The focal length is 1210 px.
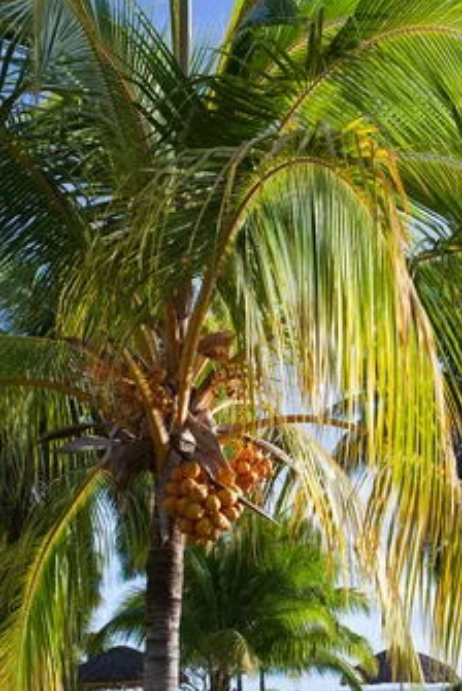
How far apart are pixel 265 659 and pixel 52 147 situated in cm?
1968

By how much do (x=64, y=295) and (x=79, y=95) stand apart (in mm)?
943

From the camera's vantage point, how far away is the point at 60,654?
8063 millimetres

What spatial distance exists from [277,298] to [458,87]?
1.50m

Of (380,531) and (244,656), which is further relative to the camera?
(244,656)

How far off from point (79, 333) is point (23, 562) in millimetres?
2446

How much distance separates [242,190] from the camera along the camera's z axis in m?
4.67

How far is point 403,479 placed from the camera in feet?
15.4

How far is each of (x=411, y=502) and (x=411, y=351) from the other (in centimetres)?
91

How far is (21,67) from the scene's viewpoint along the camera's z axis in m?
5.90

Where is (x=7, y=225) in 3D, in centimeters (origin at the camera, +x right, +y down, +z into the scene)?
(-109, -58, 591)

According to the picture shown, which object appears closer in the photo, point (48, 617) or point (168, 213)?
point (168, 213)

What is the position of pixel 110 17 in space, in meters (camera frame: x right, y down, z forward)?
(-0.57, -1.54, 5.76)

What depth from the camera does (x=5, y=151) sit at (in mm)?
5760

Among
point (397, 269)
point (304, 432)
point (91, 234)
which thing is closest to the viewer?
point (397, 269)

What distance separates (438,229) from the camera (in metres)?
5.81

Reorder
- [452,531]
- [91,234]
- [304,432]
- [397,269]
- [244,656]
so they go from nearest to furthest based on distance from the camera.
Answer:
[397,269] < [452,531] < [91,234] < [304,432] < [244,656]

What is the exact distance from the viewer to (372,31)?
5242mm

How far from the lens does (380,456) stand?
15.7 ft

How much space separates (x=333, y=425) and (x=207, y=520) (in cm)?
86

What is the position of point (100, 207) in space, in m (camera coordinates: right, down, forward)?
(-0.65, -0.68, 6.00)

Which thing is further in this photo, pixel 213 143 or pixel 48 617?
pixel 48 617

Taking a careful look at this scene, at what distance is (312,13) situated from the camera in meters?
6.09
